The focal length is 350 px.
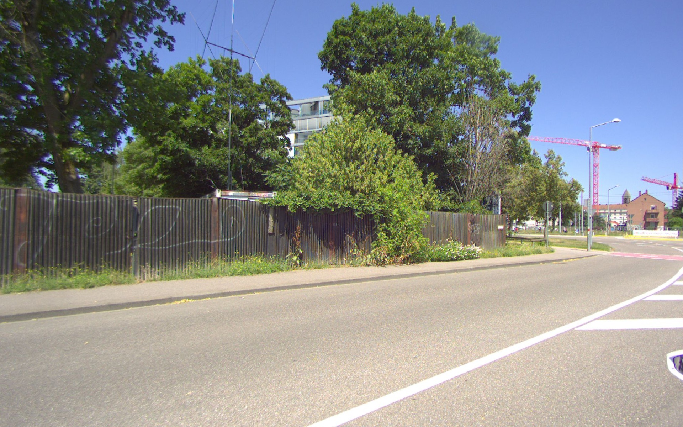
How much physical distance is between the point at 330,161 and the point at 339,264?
506 cm

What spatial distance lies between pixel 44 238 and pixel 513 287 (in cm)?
1062

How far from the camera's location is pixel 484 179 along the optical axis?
753 inches

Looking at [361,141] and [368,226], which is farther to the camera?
[361,141]

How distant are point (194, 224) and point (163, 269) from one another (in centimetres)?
133

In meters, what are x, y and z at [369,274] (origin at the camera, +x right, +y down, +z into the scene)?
(0.70, 1.60, 9.91)

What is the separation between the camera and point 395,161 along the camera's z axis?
1852 cm

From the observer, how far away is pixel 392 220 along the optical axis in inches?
523

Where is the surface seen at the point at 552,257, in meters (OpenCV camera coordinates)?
(9.86, 1.87, 16.58)

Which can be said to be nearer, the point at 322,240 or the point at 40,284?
the point at 40,284

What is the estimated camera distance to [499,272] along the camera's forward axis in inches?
447

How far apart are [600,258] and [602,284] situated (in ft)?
29.4

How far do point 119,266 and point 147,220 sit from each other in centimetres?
122

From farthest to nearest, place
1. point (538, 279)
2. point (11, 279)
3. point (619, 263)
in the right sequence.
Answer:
point (619, 263)
point (538, 279)
point (11, 279)

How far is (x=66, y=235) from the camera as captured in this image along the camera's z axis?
7823 mm

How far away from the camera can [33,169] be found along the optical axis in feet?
61.5

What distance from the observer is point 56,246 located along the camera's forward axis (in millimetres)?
7723

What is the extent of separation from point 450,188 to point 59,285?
17576 millimetres

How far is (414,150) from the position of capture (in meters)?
19.9

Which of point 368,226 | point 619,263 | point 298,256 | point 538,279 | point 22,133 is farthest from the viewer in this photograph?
point 22,133

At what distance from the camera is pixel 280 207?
1096cm

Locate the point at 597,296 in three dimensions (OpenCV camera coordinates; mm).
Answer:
(5420, 1643, 7477)
